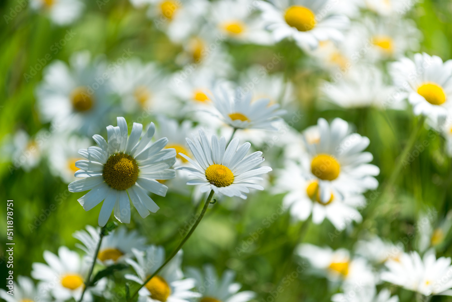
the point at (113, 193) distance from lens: 26.7 centimeters.
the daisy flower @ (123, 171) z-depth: 26.6 centimeters.
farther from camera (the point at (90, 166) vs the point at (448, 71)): The point at (448, 71).
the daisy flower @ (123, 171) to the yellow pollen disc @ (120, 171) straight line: 0.1 centimeters.
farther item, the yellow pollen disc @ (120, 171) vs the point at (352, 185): The point at (352, 185).
